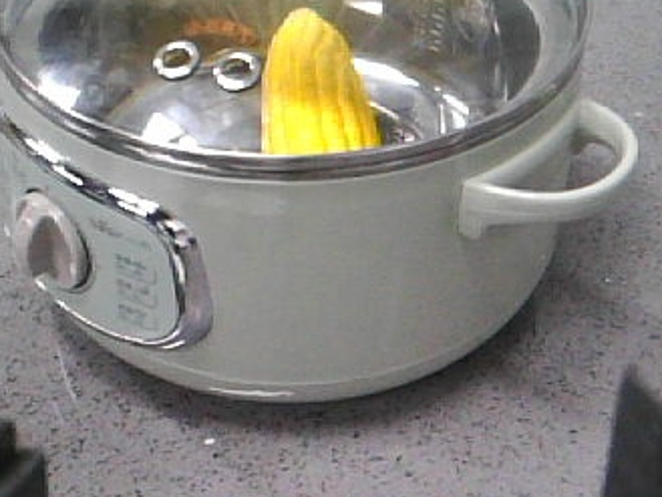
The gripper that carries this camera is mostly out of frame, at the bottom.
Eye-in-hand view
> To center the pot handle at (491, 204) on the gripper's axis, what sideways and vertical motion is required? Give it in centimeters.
6cm to the right and 4cm down
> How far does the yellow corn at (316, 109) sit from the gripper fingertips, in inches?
11in
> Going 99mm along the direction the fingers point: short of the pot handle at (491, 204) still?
yes
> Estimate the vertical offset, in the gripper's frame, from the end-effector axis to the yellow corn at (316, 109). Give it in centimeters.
3cm down
